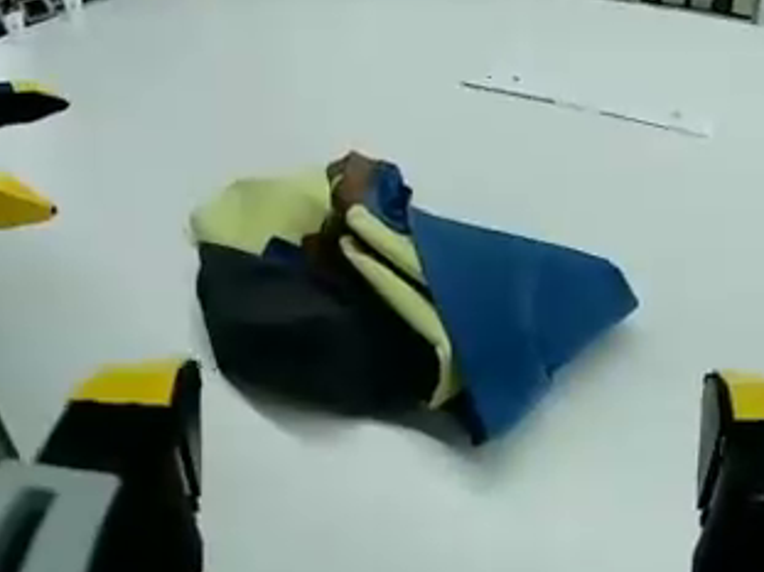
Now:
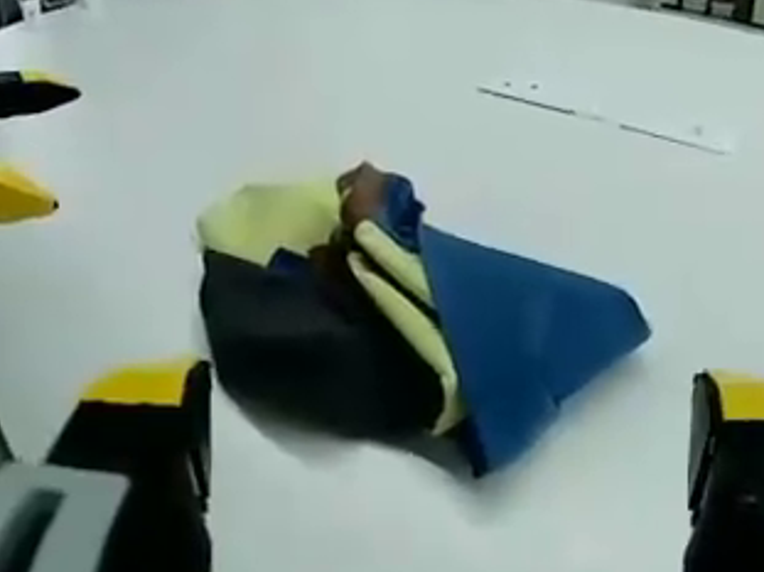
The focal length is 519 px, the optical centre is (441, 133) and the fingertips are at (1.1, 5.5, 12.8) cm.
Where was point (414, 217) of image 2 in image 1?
[404, 201]
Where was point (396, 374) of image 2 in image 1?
[391, 351]
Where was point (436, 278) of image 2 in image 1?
[427, 257]
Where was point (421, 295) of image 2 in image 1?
[413, 273]
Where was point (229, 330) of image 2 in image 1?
[226, 318]
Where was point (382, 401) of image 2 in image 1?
[377, 378]
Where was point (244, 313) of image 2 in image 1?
[240, 301]
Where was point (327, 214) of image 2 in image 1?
[318, 204]
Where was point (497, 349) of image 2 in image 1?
[489, 324]
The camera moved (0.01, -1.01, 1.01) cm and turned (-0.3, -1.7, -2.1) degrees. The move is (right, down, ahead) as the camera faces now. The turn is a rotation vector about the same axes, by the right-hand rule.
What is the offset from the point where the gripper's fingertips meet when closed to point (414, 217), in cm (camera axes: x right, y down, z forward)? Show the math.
In image 1: (404, 201)
Lens distortion: small
With the camera's turn undone = (404, 201) rotated by (0.3, 1.7, 2.1) degrees = (417, 197)
Shift in y = 197 - 217 = -20 px
Pixels from centre = 197 - 133 = 64 px
Depth = (focal length * move down - pixels from centre * move ahead) / shift = (519 * (-1.01) - 64 * 1.01) / (-20) = (-524.19 - 64.64) / (-20) = -588.83 / (-20) = 29.4 cm
Right of the camera = (x - centre x) * depth / focal length = (414 - 441) * 29.4 / 519 = -1.5 cm
Down from the camera = (y - centre y) * depth / focal length = (217 - 133) * 29.4 / 519 = 4.8 cm
From the fingertips = (right, down, depth) - fingertips = (-1.5, 4.8, 29.4) - (1.1, 5.5, 12.8) = (-2.6, -0.7, 16.6) cm
If I closed now, would that point be between the fingertips? no
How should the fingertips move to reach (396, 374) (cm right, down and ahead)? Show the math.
In image 1: (391, 351)
Lens distortion: too large to triangulate
Estimated depth ~ 22.8 cm
Right of the camera ~ -2.1 cm
Down from the camera ~ 11.5 cm
From the fingertips = (right, down, depth) - fingertips = (-2.1, 11.5, 22.8) - (1.1, 5.5, 12.8) = (-3.2, 6.0, 10.0) cm
If I closed now, would that point be between the fingertips? no
